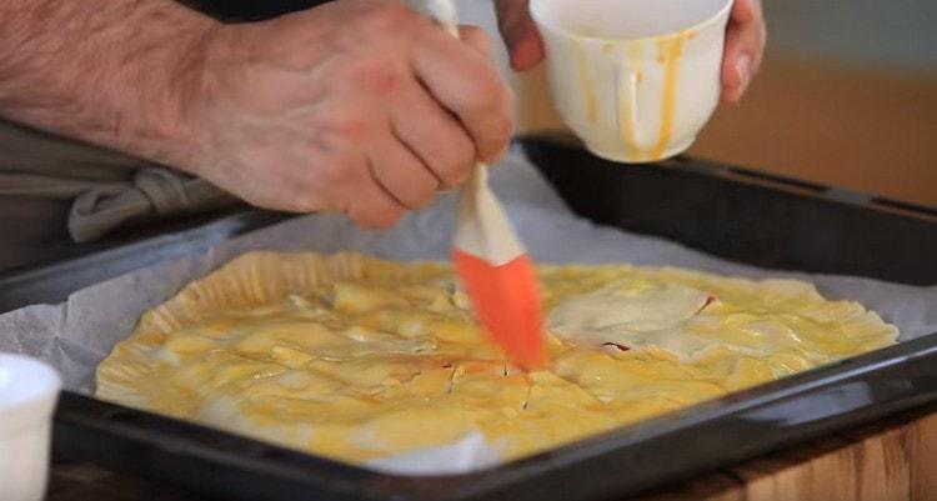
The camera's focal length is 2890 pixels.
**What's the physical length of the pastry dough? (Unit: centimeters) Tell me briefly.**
Estimated 32.7 centimetres.

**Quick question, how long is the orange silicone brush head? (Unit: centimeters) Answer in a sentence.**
My estimate is 5.8 centimetres.

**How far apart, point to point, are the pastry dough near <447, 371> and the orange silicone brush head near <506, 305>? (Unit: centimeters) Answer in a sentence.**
I'd say 3.8 centimetres.

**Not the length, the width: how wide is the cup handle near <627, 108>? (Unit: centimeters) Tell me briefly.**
Approximately 0.8 centimetres.

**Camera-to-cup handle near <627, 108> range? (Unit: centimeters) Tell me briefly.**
Roughly 115.2 centimetres from the viewpoint.

